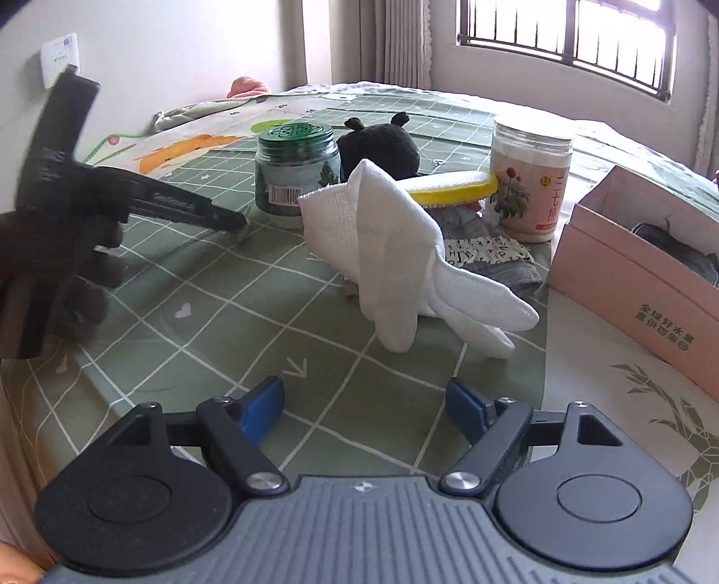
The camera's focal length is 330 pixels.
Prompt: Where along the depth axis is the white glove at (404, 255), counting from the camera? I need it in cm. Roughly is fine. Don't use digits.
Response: Fourteen centimetres

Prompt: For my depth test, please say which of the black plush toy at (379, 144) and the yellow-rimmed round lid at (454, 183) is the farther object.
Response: The black plush toy

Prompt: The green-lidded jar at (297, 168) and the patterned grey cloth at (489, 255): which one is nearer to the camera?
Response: The patterned grey cloth

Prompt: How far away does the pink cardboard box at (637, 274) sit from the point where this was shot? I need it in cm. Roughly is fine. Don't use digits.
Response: Sixteen centimetres

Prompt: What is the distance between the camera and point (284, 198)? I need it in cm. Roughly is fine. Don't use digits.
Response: Twenty-six centimetres

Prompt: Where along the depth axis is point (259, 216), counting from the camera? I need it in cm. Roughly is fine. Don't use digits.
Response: Thirty centimetres

